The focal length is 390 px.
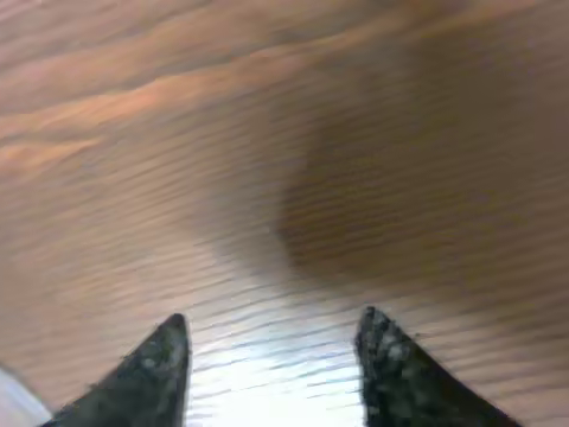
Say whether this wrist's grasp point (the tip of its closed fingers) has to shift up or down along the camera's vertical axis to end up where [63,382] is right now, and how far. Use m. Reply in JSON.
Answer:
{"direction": "down", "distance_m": 0.042}

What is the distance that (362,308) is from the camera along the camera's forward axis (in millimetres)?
154

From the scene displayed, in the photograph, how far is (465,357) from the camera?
14.7cm

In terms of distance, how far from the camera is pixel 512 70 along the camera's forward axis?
0.501ft

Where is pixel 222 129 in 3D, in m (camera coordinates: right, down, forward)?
(-0.027, -0.037, 0.167)

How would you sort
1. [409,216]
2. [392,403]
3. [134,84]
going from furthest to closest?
[134,84], [409,216], [392,403]

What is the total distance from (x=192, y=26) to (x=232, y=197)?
3.20 inches

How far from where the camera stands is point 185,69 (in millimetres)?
172

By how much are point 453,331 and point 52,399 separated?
0.17m

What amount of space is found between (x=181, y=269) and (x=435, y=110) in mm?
124

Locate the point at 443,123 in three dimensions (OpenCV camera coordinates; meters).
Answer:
(0.063, -0.035, 0.155)

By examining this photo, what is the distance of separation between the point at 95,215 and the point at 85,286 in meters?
0.03

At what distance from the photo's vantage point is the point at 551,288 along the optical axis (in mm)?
145

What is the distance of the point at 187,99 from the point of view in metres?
0.17

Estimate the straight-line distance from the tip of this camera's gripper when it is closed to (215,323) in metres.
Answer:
0.07

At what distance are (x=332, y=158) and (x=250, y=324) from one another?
0.251 feet

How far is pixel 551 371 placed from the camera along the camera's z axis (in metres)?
0.14

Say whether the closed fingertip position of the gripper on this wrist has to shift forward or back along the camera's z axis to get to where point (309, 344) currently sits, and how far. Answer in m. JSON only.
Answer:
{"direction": "forward", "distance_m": 0.061}

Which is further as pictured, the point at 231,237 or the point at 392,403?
the point at 231,237

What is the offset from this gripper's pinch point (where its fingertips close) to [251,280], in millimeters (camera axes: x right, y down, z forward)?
(-9, -7, 66)

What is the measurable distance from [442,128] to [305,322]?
0.09m

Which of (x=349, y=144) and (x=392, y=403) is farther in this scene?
(x=349, y=144)

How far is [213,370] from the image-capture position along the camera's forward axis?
160 millimetres

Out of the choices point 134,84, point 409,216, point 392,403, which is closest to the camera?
point 392,403

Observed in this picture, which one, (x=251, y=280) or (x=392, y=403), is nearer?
(x=392, y=403)

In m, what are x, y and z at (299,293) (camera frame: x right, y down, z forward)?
(0.006, 0.033, 0.157)

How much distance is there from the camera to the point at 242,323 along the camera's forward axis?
0.16m
